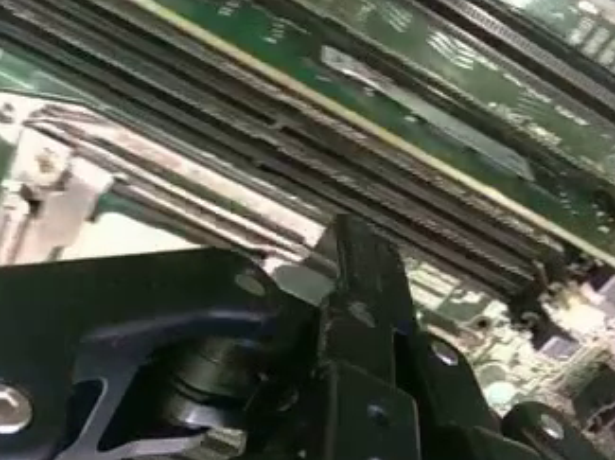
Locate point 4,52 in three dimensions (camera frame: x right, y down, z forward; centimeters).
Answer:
(-6.5, -3.8, 16.3)

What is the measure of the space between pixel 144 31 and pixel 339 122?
4.5 centimetres

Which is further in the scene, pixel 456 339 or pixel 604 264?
pixel 456 339

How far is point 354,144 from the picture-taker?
0.17 metres

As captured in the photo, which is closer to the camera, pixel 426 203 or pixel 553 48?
pixel 553 48

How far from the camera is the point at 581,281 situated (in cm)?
17.2

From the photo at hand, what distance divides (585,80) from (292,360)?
0.277 feet

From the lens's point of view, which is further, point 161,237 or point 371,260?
point 161,237

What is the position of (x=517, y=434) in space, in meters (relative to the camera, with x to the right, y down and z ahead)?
(0.032, 0.031, 0.112)

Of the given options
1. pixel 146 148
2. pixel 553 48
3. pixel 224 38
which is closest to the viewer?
pixel 224 38

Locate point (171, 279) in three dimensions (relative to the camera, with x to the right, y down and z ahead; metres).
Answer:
(-0.019, 0.007, 0.102)

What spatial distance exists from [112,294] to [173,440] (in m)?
0.03

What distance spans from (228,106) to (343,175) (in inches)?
1.18

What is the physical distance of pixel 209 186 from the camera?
0.18 m

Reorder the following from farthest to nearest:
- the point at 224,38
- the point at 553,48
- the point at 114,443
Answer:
the point at 553,48 → the point at 224,38 → the point at 114,443

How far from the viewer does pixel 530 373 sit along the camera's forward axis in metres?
0.20

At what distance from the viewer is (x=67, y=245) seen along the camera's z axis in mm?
181

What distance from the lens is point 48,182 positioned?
174mm

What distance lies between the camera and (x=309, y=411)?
0.09m

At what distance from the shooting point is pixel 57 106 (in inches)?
6.62

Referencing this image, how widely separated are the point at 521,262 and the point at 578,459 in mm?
76

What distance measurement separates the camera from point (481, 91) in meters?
0.16

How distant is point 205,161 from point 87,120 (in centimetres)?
2.7
